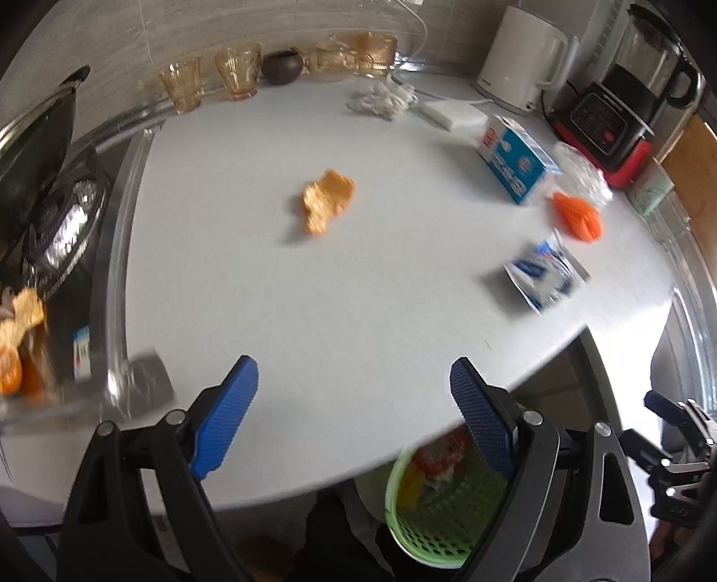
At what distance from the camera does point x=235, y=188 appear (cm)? 25.0 centimeters
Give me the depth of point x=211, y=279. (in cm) 20.5 centimeters
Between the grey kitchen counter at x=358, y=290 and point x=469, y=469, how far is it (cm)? 54.3 centimeters
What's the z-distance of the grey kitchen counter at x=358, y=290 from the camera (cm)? 21.1 centimeters
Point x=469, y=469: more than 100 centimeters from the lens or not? no
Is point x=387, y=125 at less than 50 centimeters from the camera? yes
